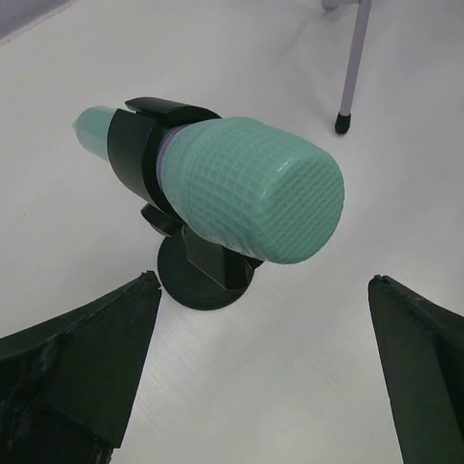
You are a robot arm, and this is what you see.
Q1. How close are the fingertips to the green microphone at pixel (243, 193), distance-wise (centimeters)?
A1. The fingertips are 5.2 centimeters from the green microphone at pixel (243, 193).

